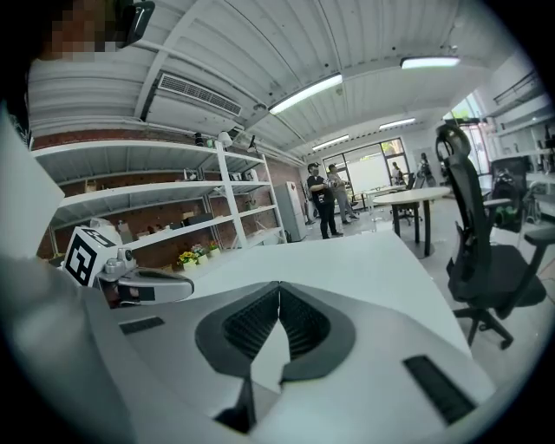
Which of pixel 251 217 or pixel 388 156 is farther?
pixel 388 156

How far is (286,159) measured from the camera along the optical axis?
461.8cm

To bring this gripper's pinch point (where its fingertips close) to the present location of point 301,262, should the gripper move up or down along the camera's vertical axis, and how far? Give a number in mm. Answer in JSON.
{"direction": "down", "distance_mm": 110}

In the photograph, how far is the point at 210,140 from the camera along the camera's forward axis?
1412 mm

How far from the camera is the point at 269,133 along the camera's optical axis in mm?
3115

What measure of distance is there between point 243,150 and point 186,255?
2707 mm

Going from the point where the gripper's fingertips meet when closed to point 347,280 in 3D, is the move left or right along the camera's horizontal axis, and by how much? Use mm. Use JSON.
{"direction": "right", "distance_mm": 183}

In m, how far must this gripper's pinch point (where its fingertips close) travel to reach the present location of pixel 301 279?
0.30

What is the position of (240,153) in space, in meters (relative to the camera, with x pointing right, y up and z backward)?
(-0.906, 1.575, -2.843)

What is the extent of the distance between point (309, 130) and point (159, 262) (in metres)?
4.45

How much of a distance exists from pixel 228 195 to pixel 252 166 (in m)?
1.13

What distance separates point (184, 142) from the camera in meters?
1.67

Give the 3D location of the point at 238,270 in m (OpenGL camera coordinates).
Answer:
(-0.185, -0.229, -0.557)

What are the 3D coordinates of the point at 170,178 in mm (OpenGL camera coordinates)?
(-1495, 571, -1459)

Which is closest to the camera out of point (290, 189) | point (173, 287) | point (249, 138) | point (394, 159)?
point (173, 287)

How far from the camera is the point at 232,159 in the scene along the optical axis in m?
1.86

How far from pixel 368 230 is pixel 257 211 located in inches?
103.57

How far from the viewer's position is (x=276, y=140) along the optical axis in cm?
358.9

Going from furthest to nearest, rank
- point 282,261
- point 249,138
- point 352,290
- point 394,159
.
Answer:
1. point 394,159
2. point 249,138
3. point 282,261
4. point 352,290

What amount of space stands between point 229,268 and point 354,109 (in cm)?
410.7

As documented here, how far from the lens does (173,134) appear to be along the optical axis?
4.912 ft

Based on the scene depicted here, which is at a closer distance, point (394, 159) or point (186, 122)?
point (186, 122)

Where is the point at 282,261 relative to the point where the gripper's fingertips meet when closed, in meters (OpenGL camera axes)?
(0.021, -0.123, -0.430)

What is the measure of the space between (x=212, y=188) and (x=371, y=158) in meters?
5.60

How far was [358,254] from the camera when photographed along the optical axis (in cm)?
40.0

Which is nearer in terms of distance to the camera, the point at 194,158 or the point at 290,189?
the point at 194,158

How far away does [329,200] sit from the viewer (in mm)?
2637
